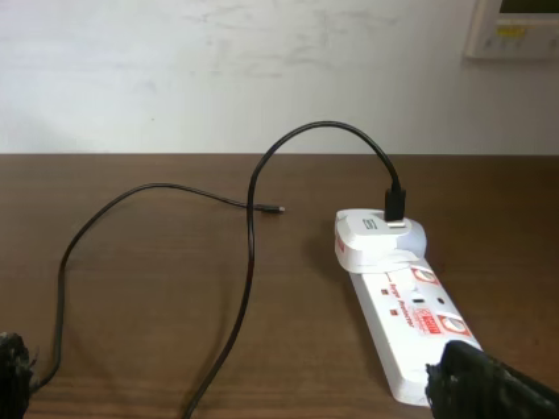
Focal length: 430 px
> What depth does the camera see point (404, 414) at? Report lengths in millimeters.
Its depth is about 282 mm.
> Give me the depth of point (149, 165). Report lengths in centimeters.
Estimated at 57.2 cm.
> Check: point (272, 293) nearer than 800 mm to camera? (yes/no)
Yes
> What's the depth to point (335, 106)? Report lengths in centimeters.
60.3 cm, roughly.
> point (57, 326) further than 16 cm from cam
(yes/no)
Yes
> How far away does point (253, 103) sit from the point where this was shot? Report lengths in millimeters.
Looks like 588 mm.
